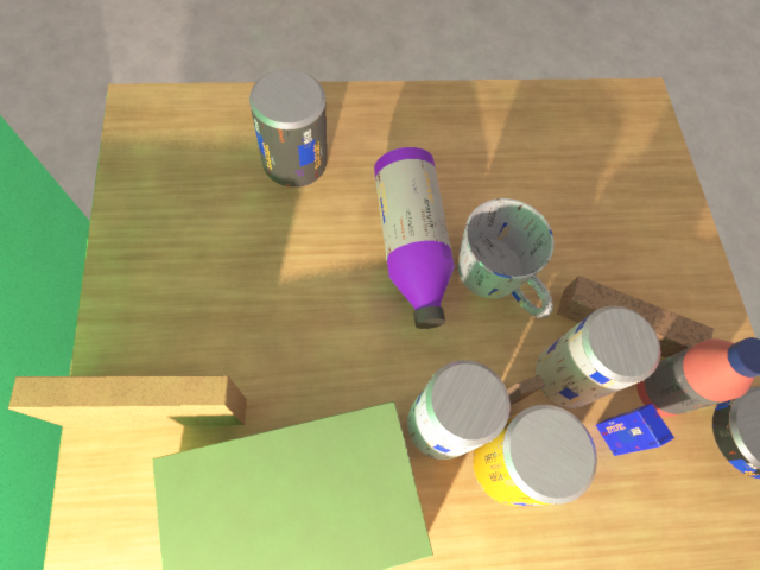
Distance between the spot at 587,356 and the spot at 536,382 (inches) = 2.1
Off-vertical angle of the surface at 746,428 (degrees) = 90
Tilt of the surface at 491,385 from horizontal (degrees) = 1
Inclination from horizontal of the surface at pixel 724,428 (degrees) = 89
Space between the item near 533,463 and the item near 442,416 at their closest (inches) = 0.2
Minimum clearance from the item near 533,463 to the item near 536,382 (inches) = 0.6
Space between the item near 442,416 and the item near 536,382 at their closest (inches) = 1.1
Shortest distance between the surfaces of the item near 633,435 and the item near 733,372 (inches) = 1.6
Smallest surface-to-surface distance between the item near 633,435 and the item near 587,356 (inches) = 0.8
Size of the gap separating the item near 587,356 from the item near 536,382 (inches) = 1.0
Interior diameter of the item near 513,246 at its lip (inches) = 3.3
